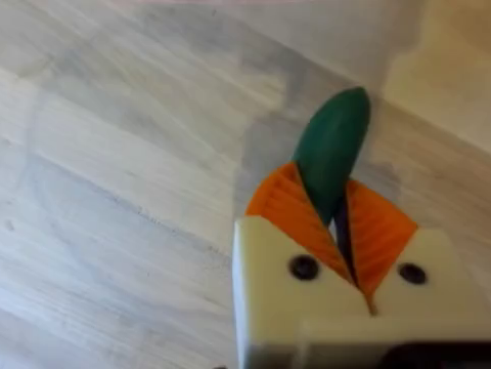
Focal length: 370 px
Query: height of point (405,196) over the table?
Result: 0.0 centimetres
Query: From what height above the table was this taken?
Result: 25.9 centimetres
